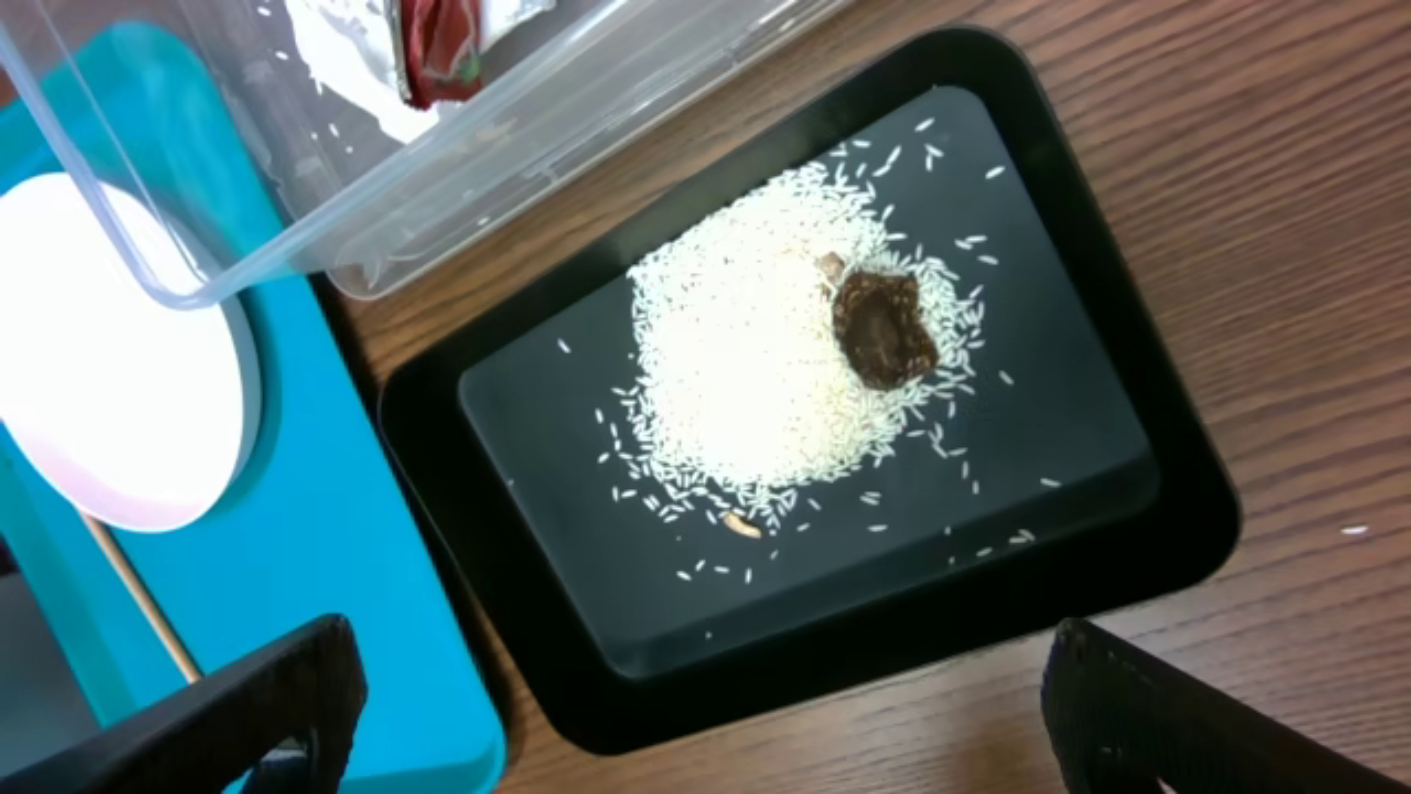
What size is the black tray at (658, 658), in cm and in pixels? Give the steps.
Actual span ≈ 27.7 cm
Edges: (476, 590), (1127, 276)
Apparent span = √((1127 − 476)² + (590 − 276)²) = 723 px
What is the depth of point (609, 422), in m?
0.309
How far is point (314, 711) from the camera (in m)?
0.084
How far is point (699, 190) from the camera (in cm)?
26.8
